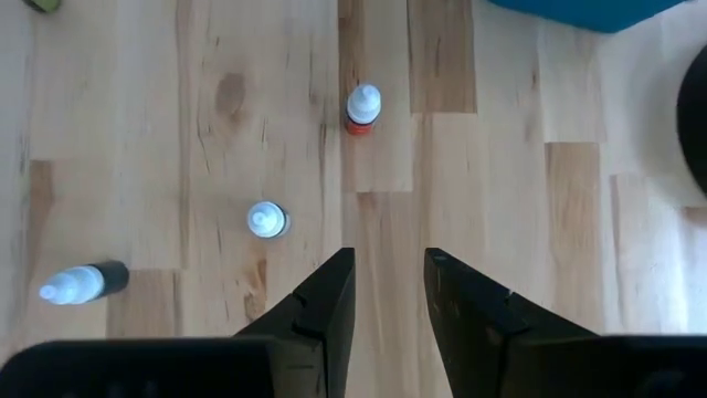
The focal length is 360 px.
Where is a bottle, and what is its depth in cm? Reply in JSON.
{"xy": [365, 98], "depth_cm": 18.0}
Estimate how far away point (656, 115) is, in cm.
24.0
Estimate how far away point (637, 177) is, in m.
0.236
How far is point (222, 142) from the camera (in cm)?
21.3
